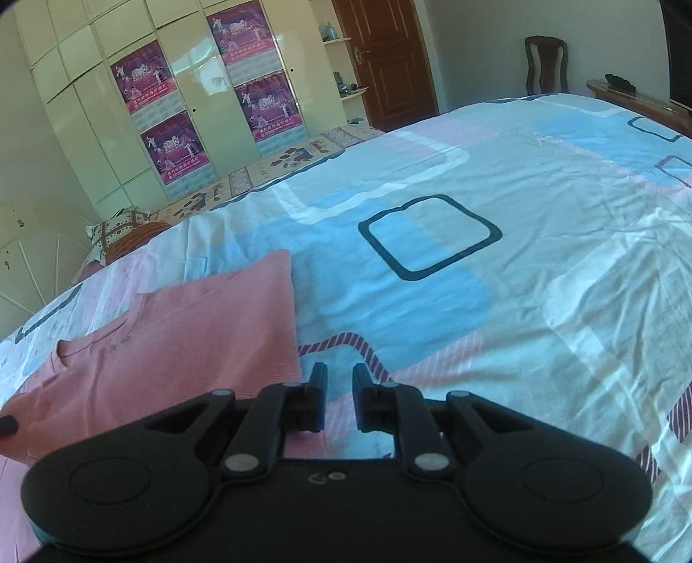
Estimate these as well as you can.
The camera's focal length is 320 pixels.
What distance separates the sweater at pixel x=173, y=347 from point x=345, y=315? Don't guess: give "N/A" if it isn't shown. approximately 15.9 cm
